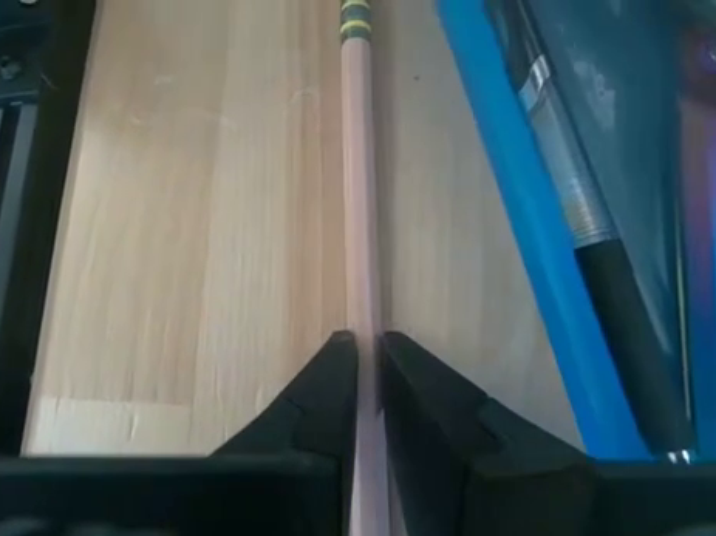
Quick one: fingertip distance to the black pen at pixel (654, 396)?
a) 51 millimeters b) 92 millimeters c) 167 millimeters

a) 51 millimeters

